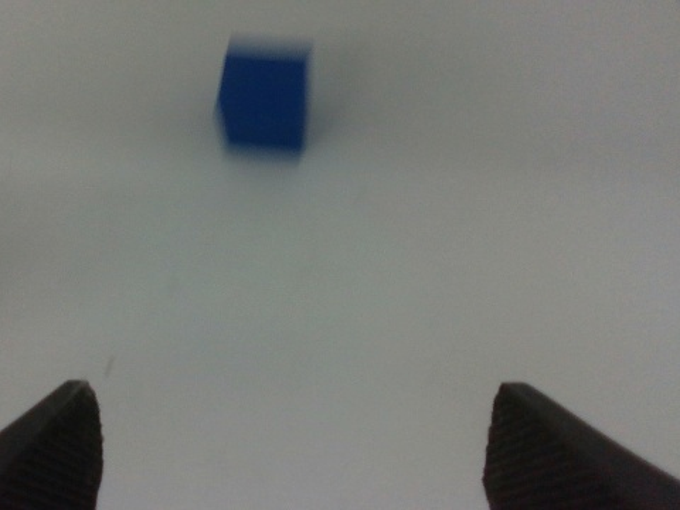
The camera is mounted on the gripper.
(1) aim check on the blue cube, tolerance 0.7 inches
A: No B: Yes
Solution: A
